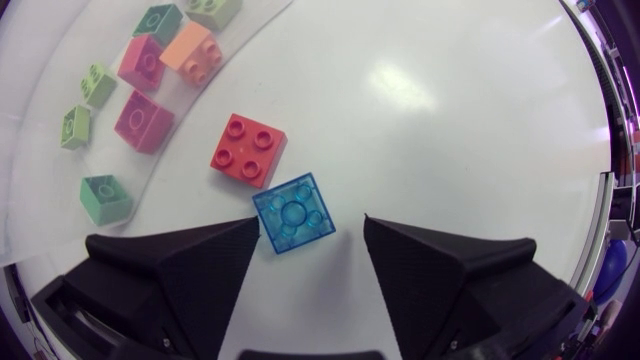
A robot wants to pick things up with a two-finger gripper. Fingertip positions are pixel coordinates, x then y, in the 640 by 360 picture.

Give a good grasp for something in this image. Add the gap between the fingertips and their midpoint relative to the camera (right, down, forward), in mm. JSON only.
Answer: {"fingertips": [[182, 95], [219, 36]], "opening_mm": 49, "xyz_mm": [-74, -67, 130]}

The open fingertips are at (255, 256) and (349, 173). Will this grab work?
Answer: Yes

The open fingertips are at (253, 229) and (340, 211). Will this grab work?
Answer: Yes

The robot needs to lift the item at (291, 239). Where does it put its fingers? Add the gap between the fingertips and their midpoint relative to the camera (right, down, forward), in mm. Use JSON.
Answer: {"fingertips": [[237, 234], [329, 148]], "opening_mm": 72, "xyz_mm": [-16, 16, 124]}

